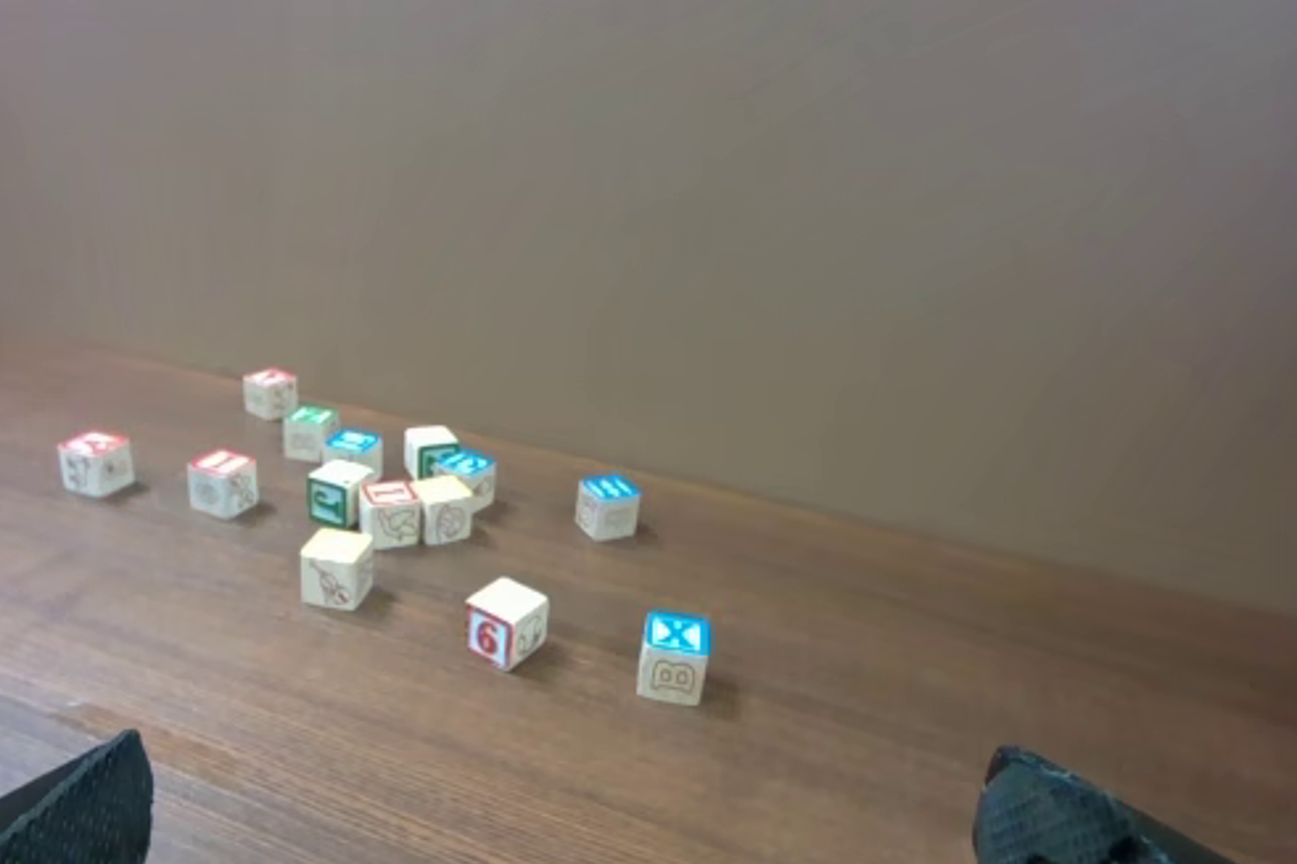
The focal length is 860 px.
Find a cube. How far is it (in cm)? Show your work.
Location: (505, 606)
Endpoints: (508, 579), (508, 669)
Size in pixels = 669 - 579 = 90 px
True size: about 4.4 cm
Depth = focal length * true size / size in pixels = 860 * 4.4 / 90 = 42.0 cm
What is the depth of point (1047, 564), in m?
0.58
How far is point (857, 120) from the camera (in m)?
0.53
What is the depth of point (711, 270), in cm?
58.6
